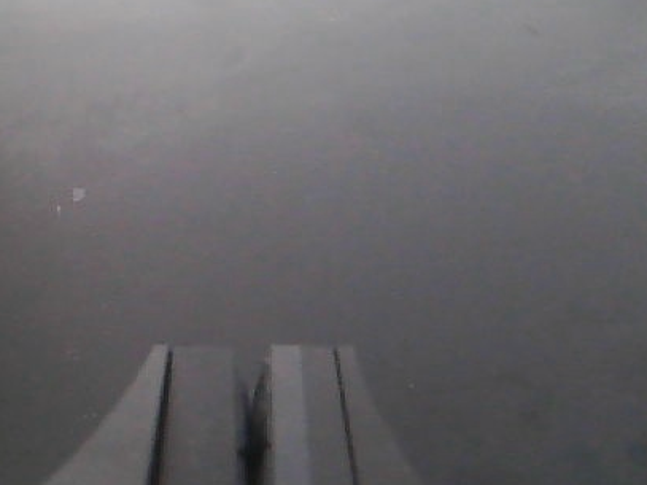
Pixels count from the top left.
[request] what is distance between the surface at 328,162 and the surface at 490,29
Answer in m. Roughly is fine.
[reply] 0.23 meters
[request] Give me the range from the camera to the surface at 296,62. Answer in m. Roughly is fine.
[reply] 0.58 meters
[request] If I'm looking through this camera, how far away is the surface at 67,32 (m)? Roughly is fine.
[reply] 0.67 meters
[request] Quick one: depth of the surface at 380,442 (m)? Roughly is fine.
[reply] 0.10 meters
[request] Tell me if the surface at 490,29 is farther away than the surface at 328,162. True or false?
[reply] true
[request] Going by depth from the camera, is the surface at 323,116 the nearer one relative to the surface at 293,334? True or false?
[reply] false
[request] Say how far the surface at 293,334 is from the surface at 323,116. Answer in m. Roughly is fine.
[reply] 0.21 meters
